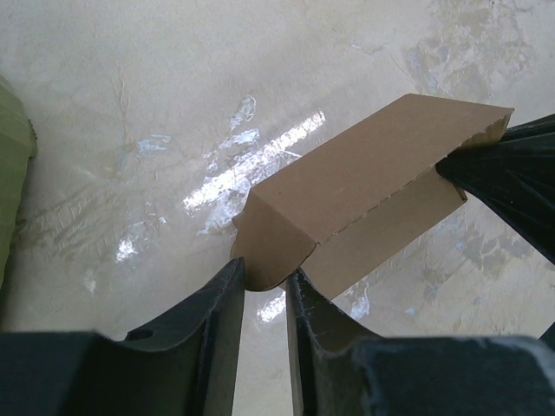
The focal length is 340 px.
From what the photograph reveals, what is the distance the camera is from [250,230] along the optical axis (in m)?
0.154

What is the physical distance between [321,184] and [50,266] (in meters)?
0.206

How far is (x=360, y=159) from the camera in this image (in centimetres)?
15.0

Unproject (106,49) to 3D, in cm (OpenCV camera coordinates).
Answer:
(-13.2, -12.0, 25.0)

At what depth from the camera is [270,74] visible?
27.7 centimetres

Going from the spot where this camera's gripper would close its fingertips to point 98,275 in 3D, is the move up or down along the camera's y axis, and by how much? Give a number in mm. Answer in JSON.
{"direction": "down", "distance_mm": 22}

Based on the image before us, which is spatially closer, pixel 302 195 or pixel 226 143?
pixel 302 195

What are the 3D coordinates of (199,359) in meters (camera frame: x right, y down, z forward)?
(-0.017, 0.031, 0.071)

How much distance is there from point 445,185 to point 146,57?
0.231 meters

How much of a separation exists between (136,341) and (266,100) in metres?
0.240

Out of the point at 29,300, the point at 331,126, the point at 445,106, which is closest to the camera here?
the point at 445,106

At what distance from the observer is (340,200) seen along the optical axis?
131 millimetres

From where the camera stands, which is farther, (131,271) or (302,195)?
(131,271)

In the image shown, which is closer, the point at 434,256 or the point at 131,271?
the point at 131,271

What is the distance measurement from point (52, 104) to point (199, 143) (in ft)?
0.348

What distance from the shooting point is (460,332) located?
0.301 metres

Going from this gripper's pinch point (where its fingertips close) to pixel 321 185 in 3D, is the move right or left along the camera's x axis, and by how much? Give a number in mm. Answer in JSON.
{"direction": "right", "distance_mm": 24}

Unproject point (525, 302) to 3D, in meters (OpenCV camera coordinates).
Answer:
(0.231, 0.088, 0.318)

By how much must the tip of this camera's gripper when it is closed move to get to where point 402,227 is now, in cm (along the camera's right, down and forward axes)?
(7.3, -1.5, 3.4)

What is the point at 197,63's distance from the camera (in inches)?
10.39

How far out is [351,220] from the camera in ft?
0.395

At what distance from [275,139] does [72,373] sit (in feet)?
0.829

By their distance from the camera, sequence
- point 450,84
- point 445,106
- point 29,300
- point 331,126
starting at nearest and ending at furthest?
1. point 445,106
2. point 29,300
3. point 331,126
4. point 450,84

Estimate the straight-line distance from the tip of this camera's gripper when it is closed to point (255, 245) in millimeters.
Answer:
10

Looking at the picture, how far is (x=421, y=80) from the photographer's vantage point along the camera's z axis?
1.008 ft

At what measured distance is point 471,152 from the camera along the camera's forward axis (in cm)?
16.4

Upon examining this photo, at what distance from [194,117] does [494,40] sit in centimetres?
30.0
